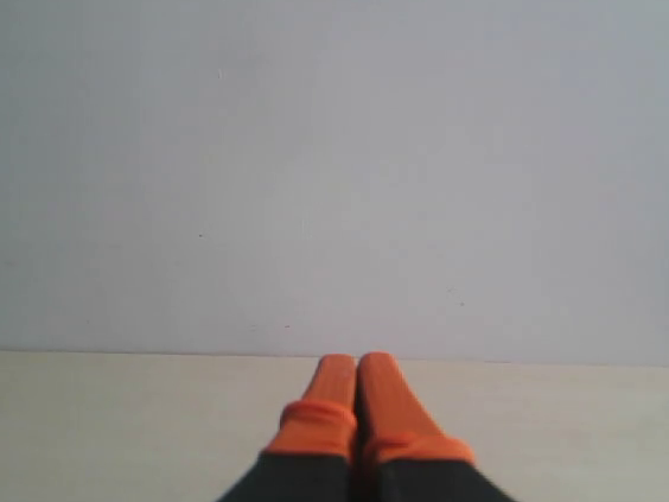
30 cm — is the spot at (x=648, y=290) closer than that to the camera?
no
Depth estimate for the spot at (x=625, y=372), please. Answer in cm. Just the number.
68.6
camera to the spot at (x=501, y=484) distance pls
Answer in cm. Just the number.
54.6
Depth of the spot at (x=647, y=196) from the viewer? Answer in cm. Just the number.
59.9
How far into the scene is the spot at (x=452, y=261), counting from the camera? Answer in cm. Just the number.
65.5
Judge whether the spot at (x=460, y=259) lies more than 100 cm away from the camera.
no
